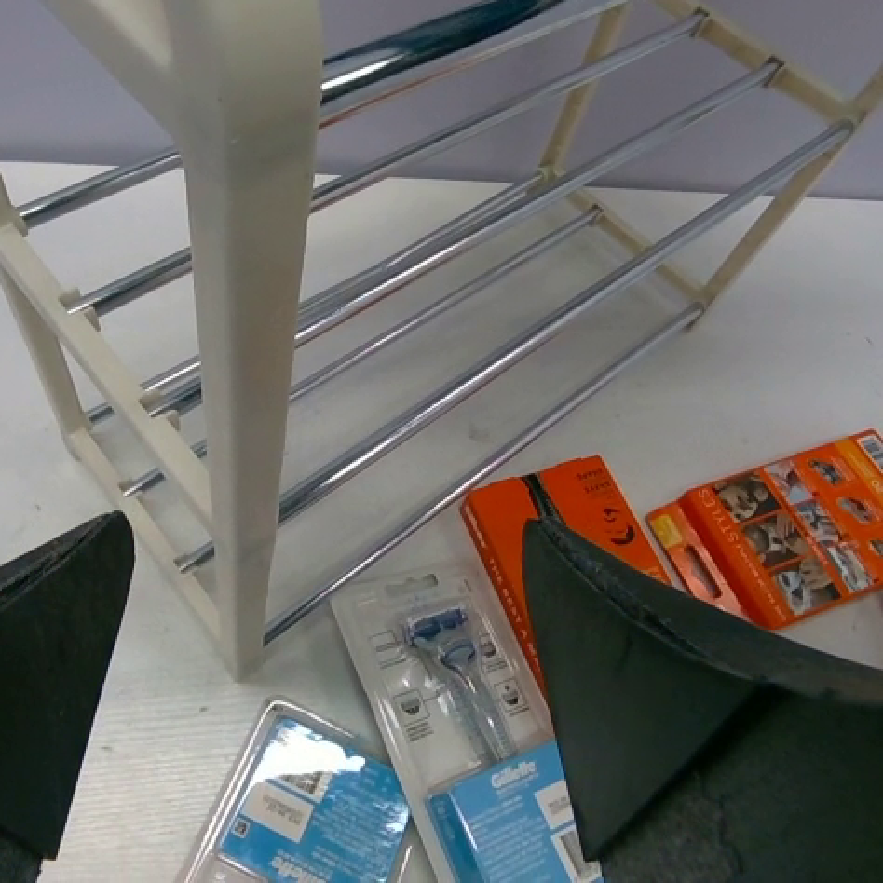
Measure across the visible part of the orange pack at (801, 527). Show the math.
Physical size ≈ 9.9 cm
Edges: (776, 462), (832, 604)
Size in the image = sqrt((832 - 776)^2 + (604 - 462)^2) = 153 px
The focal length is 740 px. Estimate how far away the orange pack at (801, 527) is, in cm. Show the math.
Distance from the camera = focal length * physical size / size in the image = 740 * 9.9 / 153 = 47.9 cm
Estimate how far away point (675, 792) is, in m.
0.08
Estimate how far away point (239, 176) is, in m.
0.11
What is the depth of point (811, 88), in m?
0.42
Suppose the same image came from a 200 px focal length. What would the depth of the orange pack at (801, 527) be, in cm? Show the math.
Distance from the camera = focal length * physical size / size in the image = 200 * 9.9 / 153 = 12.9 cm
